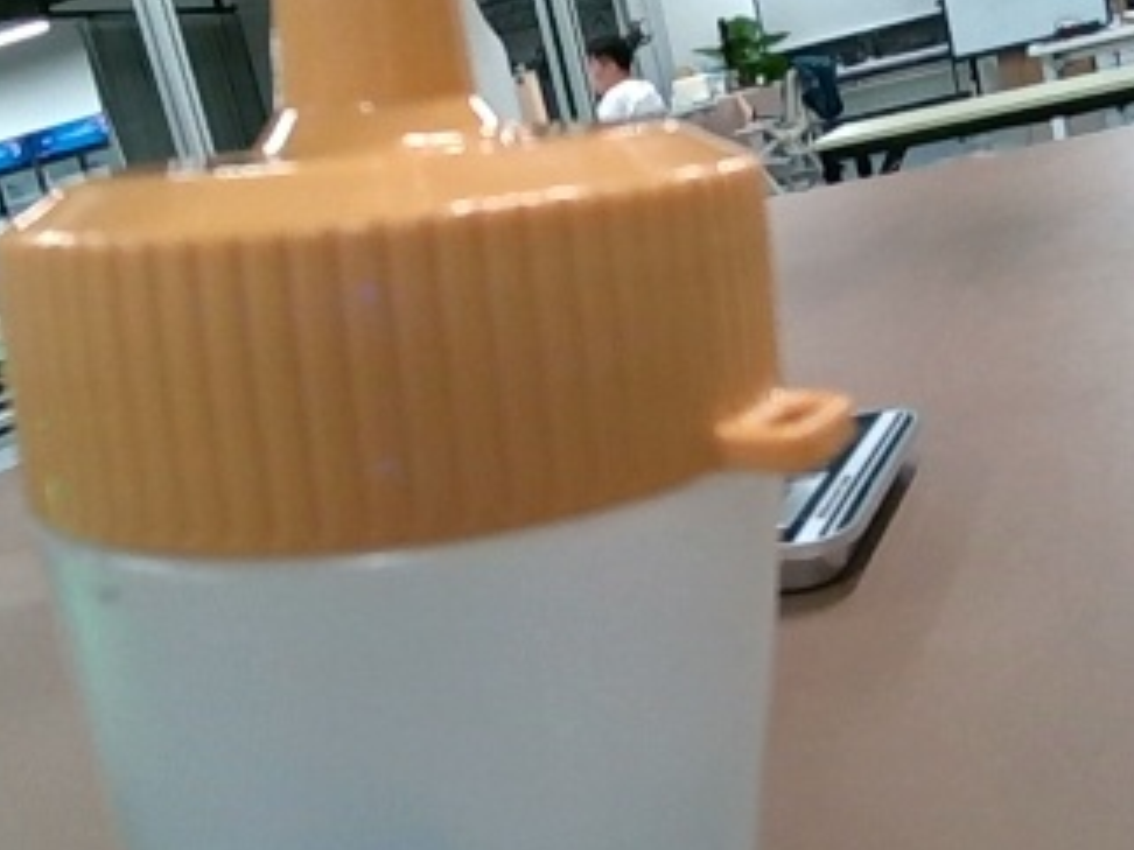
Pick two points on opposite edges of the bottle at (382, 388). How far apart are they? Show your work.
Real span ~ 5.3 cm
Endpoints: (22, 462), (770, 310)
Span in pixels = sqrt((770 - 22)**2 + (462 - 310)**2) = 763 px
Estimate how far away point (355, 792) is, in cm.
9.2
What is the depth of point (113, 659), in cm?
9.4
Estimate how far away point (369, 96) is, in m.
0.098
